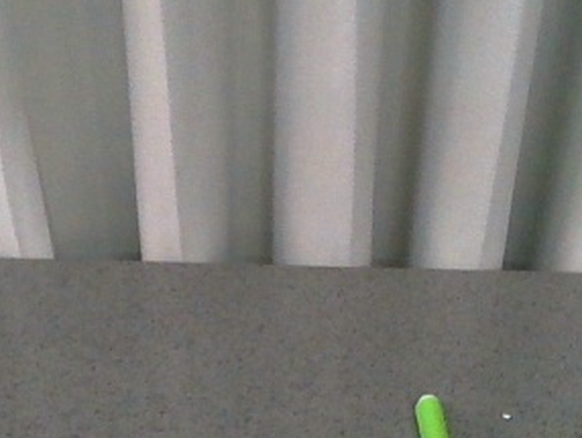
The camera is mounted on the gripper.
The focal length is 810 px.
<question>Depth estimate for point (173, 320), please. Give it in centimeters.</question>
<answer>57.5cm from the camera.</answer>
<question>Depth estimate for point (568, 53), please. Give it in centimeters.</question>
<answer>61.1cm from the camera.</answer>
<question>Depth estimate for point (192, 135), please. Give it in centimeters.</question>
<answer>60.0cm from the camera.</answer>
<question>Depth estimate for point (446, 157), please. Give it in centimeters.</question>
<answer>61.9cm from the camera.</answer>
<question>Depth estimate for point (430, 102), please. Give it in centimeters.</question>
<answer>61.4cm from the camera.</answer>
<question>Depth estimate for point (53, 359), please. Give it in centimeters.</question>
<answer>53.1cm from the camera.</answer>
